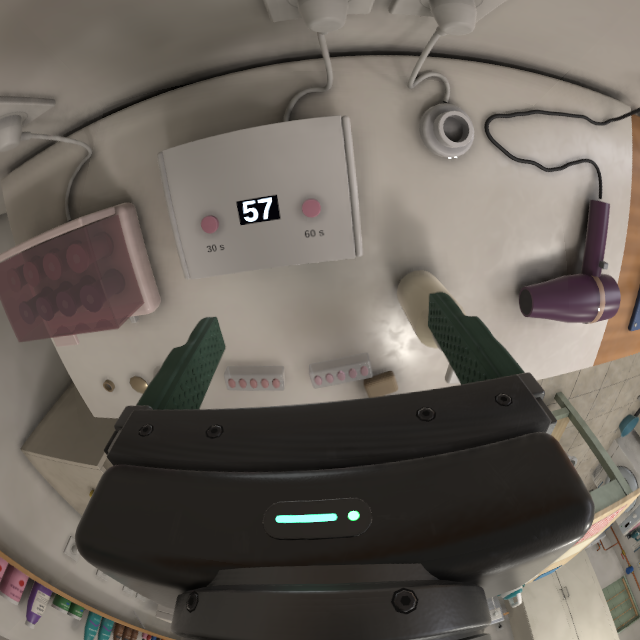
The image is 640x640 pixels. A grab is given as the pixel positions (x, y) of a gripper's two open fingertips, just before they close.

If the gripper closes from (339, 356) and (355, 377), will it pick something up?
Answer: Yes

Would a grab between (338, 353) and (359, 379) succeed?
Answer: Yes

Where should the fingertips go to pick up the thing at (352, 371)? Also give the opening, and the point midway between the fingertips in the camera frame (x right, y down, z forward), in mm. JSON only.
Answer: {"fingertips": [[337, 351], [355, 383]], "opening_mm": 67, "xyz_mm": [40, 71, 466]}

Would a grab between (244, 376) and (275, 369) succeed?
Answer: No

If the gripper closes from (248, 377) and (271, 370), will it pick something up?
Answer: No

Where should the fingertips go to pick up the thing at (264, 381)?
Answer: [[258, 393], [267, 357]]

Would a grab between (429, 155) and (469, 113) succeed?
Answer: Yes

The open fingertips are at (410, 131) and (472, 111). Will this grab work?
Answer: Yes

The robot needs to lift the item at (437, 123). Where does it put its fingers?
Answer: [[434, 96], [455, 166]]

